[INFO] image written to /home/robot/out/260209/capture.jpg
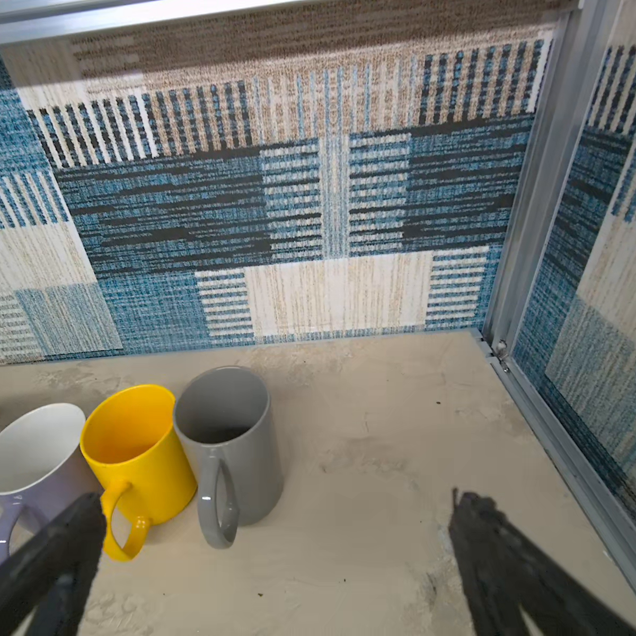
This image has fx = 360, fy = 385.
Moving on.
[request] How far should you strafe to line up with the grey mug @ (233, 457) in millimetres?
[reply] left by 31
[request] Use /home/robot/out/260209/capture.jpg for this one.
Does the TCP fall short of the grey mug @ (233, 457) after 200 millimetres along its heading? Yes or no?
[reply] No
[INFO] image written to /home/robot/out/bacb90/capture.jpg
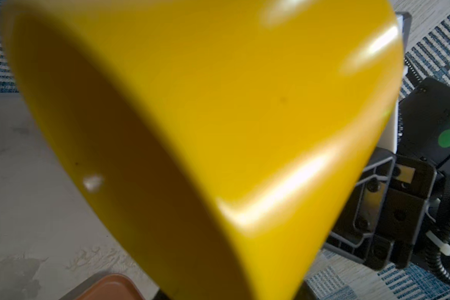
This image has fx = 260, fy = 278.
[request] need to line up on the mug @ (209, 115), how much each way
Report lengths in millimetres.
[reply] left by 5; up by 73
